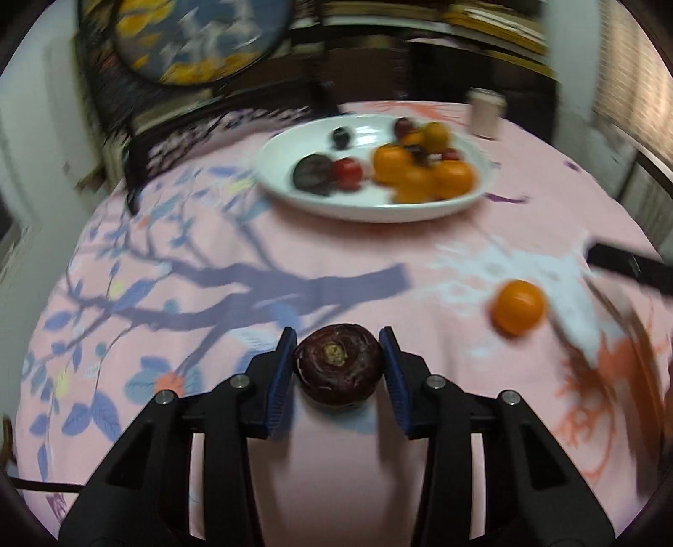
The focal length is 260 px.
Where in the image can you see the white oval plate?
(294, 192)

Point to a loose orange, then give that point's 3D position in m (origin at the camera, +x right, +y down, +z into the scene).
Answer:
(518, 306), at (0.105, 0.023, 0.122)

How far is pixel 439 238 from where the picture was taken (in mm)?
196

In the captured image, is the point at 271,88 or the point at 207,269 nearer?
the point at 207,269

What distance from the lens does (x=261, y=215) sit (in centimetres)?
22.7

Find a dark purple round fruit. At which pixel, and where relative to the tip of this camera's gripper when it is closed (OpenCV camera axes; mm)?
[338,365], offset (1, 6, -28)

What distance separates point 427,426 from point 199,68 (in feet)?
1.50

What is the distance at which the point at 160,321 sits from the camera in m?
0.16

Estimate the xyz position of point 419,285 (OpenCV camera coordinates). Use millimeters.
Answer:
(56, 13, 167)

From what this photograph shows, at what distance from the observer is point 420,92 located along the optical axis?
2.21 meters

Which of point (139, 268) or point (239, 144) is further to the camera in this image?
point (239, 144)

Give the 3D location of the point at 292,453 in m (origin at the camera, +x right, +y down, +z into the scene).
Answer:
(-0.022, 0.092, 0.102)

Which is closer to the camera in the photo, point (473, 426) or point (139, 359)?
point (473, 426)

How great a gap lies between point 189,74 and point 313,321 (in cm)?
39.2

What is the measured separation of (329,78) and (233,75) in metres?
0.79

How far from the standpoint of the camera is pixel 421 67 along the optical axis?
2134 millimetres

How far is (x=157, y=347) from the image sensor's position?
143 millimetres

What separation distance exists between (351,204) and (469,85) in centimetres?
242.5

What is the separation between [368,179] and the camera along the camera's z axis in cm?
25.1

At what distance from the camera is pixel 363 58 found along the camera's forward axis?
836 millimetres
